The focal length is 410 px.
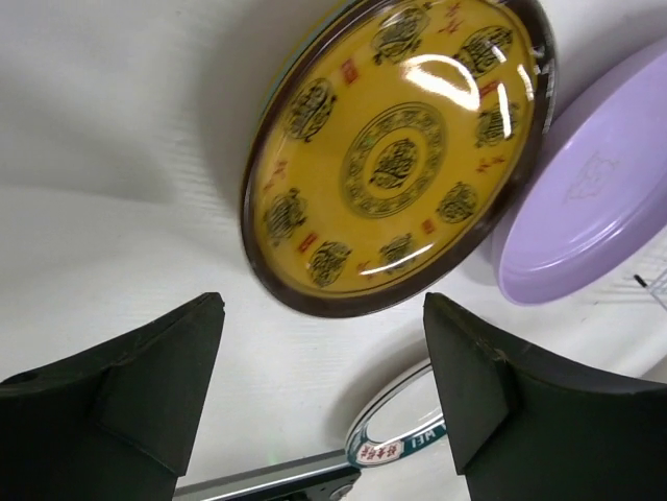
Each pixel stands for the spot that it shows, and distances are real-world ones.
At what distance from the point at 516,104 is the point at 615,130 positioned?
0.113 m

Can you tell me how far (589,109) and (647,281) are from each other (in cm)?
39.1

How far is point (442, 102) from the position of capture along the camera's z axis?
0.546 feet

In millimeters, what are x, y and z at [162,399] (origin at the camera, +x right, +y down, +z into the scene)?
(-43, 35, 100)

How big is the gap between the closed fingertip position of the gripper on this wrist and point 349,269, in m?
0.053

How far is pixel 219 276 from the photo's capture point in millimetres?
195

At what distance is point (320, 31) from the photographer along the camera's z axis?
0.386ft

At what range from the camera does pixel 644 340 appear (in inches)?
26.71

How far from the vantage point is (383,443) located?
40.7 cm

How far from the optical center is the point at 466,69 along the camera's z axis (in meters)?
0.160

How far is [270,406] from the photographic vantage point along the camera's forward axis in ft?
0.965

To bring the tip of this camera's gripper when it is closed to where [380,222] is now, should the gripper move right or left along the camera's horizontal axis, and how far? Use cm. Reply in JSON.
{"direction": "right", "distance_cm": 2.7}

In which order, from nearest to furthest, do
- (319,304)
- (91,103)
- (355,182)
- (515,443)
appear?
(515,443) → (91,103) → (355,182) → (319,304)

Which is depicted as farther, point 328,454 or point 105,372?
point 328,454

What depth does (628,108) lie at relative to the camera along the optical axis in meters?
0.237

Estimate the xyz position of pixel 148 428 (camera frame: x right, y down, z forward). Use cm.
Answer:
(-4.3, 3.9, 9.3)

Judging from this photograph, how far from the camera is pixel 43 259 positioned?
15.3cm

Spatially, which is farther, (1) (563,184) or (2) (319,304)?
(1) (563,184)

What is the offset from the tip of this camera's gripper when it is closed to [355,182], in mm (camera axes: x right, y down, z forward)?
(14, -47, 21)

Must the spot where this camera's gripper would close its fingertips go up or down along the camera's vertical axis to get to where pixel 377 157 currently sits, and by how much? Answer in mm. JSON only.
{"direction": "up", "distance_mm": 57}

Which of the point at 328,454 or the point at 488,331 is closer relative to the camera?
the point at 488,331

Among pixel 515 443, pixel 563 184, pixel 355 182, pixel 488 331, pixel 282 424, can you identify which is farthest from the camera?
pixel 282 424

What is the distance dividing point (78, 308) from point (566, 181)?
281 millimetres

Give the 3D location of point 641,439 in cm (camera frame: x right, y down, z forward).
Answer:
(3.6, 2.2, 4.8)

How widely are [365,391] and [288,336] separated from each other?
0.128m

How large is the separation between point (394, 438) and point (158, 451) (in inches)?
14.21
